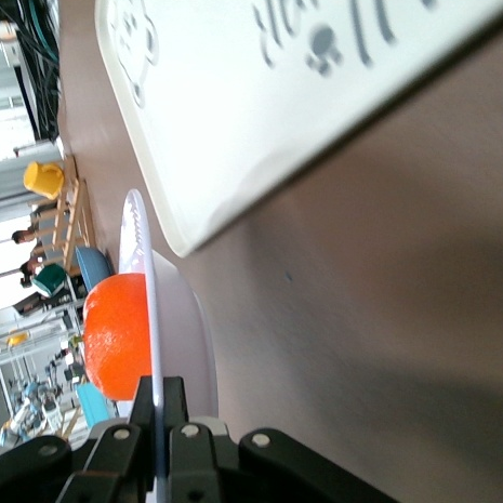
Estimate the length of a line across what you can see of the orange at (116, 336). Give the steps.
Actual size ≈ 6.2 cm
Endpoints: (112, 276), (121, 399)
Size in pixels = √((121 − 112)² + (399 − 276)²) = 123 px
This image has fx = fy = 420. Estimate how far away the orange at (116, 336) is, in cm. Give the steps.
Depth = focal length × actual size ÷ size in pixels = 420 × 6.2 ÷ 123 = 21.2 cm
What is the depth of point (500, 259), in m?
0.135
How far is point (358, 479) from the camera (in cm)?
9.6
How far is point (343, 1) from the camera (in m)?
0.158
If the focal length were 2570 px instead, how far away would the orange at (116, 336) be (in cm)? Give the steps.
Depth = focal length × actual size ÷ size in pixels = 2570 × 6.2 ÷ 123 = 129.5 cm
